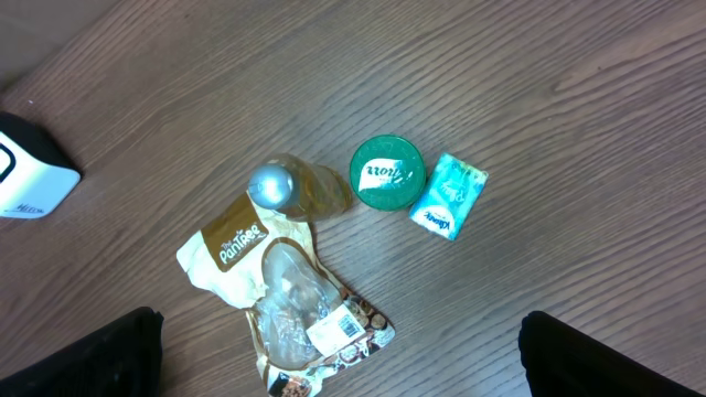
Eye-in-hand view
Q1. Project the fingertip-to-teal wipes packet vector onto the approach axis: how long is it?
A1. 9.6 inches

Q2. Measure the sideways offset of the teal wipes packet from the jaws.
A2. Right: 3.5 inches

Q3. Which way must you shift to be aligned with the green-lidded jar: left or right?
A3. Right

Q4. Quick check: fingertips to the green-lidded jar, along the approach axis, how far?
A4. 8.2 inches

